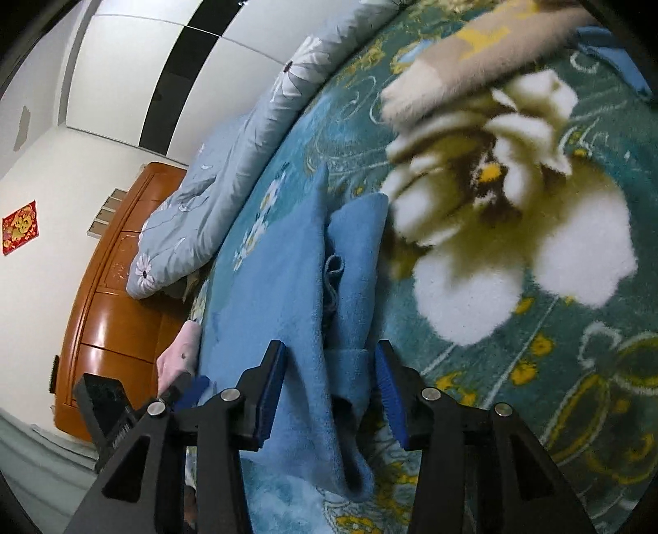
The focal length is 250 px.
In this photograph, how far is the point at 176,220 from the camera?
2.780 ft

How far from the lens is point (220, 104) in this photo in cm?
130.0

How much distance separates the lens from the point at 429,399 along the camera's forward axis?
0.072m

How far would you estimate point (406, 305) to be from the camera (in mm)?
118

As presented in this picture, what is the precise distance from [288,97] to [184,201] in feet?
2.398

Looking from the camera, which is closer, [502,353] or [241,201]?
[502,353]

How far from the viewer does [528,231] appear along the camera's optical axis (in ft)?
0.241

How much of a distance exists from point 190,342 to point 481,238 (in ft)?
2.175

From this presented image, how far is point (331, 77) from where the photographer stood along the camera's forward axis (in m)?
0.364

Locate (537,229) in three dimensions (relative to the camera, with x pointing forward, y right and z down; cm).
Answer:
(7.0, 8.0, -2.0)

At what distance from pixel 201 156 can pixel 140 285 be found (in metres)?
0.721

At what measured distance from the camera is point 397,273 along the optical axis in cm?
12.7

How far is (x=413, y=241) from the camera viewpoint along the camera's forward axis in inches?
4.88

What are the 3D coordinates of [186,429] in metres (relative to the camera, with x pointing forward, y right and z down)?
(0.063, -0.047, 0.048)

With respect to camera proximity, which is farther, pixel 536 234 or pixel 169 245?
pixel 169 245

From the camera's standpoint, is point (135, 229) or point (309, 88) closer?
point (309, 88)

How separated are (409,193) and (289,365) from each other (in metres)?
0.118
